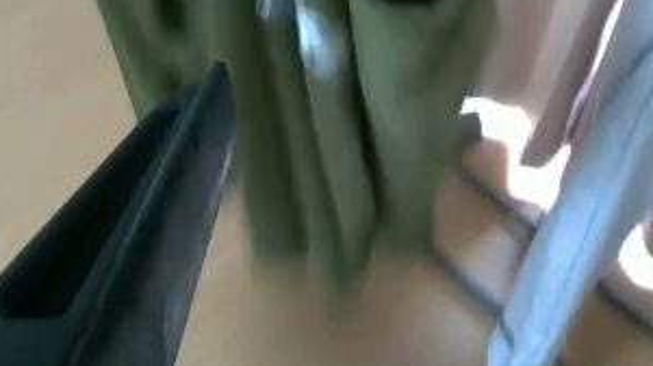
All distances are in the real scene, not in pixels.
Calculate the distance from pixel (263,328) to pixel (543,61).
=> Just about 58.8 centimetres.
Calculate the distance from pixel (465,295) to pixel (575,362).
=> Just about 19.4 centimetres.
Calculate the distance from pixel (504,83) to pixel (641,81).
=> Just about 76.2 centimetres.
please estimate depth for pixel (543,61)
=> It's about 102.3 centimetres away.
